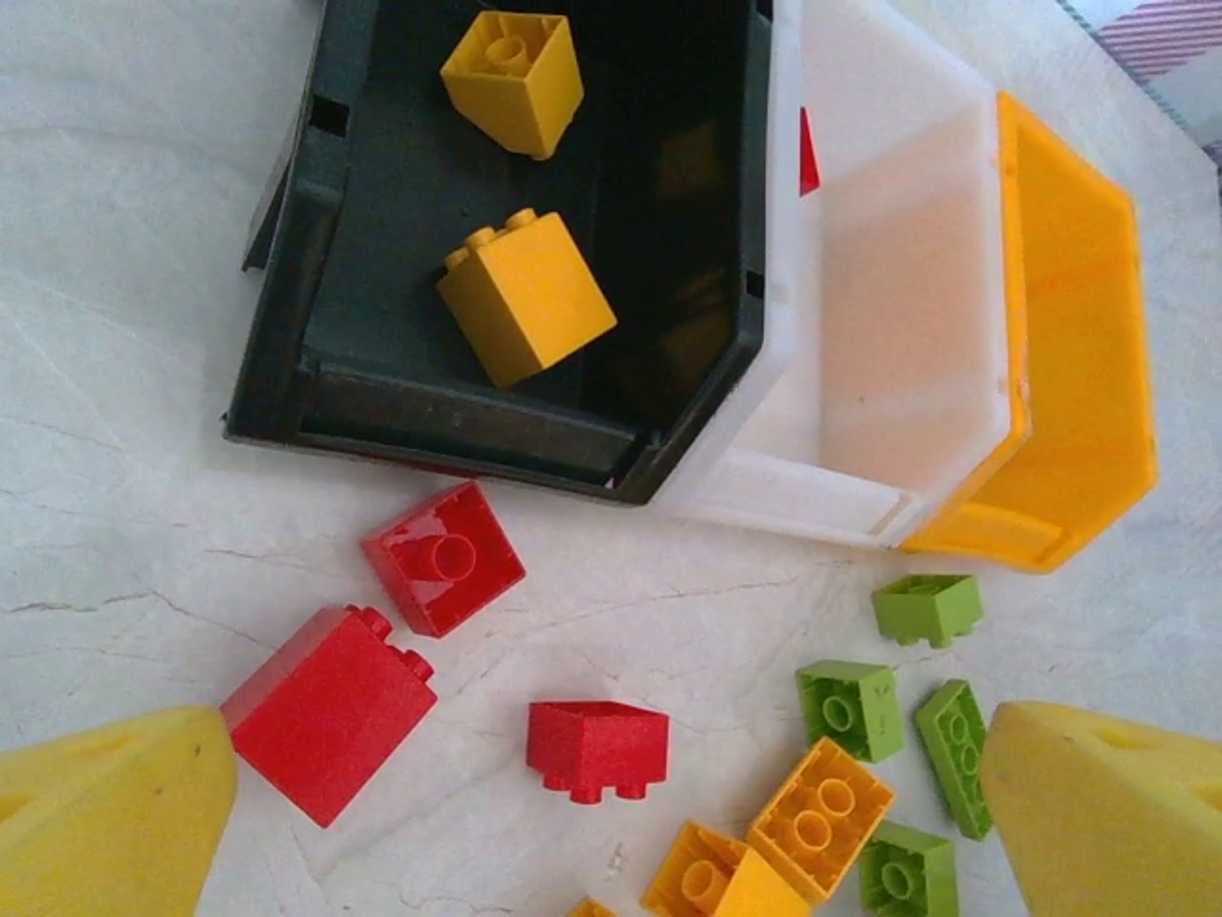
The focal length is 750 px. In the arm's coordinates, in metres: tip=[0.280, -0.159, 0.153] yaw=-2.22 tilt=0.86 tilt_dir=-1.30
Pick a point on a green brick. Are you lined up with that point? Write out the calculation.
Green brick: at (850, 705)
Where the gripper would land, going straight down: (350, 682)
Error right in the image ≈ 0.188 m
Error up in the image ≈ -0.022 m
Image right, in the arm's axes = (cos(yaw), sin(yaw)) = (cos(-2.22), sin(-2.22)) = (-0.605, -0.797)
Image up, in the arm's axes = (-sin(yaw), cos(yaw)) = (0.797, -0.605)
Move = error right * image right + error up * image up = 0.188 * (-0.605, -0.797) + (-0.022) * (0.797, -0.605) = (-0.131, -0.137) m
Target = tip + move = (0.280, -0.159) + (-0.131, -0.137) = (0.149, -0.296) m
Distance to move = sqrt((-0.131)^2 + (-0.137)^2) = 0.190 m
Lined up (within 0.02 m)? 0.190 >= 0.02, so no
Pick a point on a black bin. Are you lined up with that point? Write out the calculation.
Black bin: at (358, 363)
Where the gripper would land, going straight down: (350, 682)
Error right in the image ≈ -0.007 m
Error up in the image ≈ 0.072 m
Image right, in the arm's axes = (cos(yaw), sin(yaw)) = (cos(-2.22), sin(-2.22)) = (-0.605, -0.797)
Image up, in the arm's axes = (-sin(yaw), cos(yaw)) = (0.797, -0.605)
Move = error right * image right + error up * image up = -0.007 * (-0.605, -0.797) + 0.072 * (0.797, -0.605) = (0.062, -0.038) m
Target = tip + move = (0.280, -0.159) + (0.062, -0.038) = (0.342, -0.197) m
Distance to move = sqrt(0.062^2 + (-0.038)^2) = 0.073 m
Lined up (within 0.02 m)? 0.073 >= 0.02, so no
